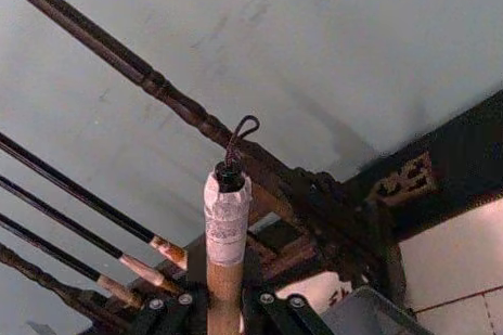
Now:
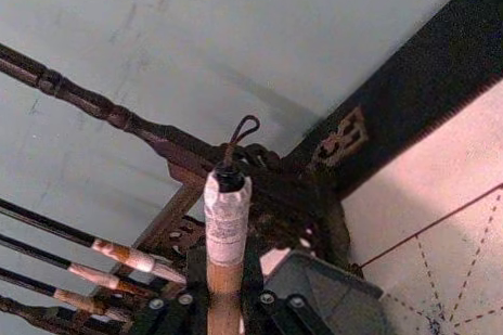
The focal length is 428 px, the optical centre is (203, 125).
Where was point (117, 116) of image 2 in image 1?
[210, 126]
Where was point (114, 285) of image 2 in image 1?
[159, 282]
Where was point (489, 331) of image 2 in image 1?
out of view
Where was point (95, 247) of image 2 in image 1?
[153, 244]
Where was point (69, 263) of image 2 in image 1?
[121, 254]
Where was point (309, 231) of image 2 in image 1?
[368, 267]
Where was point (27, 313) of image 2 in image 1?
[63, 292]
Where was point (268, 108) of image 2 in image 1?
[332, 137]
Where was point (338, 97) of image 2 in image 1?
[404, 138]
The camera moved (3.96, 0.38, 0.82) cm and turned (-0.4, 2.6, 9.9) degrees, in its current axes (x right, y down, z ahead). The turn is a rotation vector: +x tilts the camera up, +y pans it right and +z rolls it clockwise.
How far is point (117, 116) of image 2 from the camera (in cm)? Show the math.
In image 1: (210, 126)
Lens distortion: small
With the camera's turn undone = (210, 126) rotated by (0.4, -2.6, -9.9) degrees = (190, 123)
Shift in x = 190 - 117 = 73 px
Pixels from centre = 190 - 203 = -13 px
Depth = (focal length * move right - pixels from centre * move ahead) / shift = (428 * 3.96 - (-13) * 0.82) / 73 = (1694.88 - (-10.66)) / 73 = 1705.54 / 73 = 23.4 cm
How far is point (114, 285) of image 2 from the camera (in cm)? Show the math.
In image 1: (159, 282)
Lens distortion: small
With the camera's turn undone = (159, 282) rotated by (0.4, -2.6, -9.9) degrees = (167, 286)
Shift in x = 167 - 114 = 53 px
Pixels from centre = 167 - 203 = -36 px
Depth = (focal length * move right - pixels from centre * move ahead) / shift = (428 * 3.96 - (-36) * 0.82) / 53 = (1694.88 - (-29.52)) / 53 = 1724.4 / 53 = 32.5 cm
